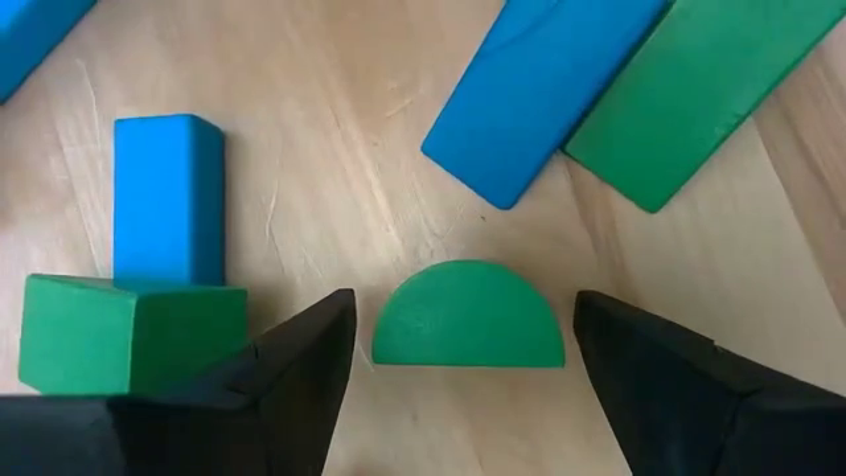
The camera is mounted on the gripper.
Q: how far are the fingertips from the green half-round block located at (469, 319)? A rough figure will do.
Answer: My estimate: 2 cm.
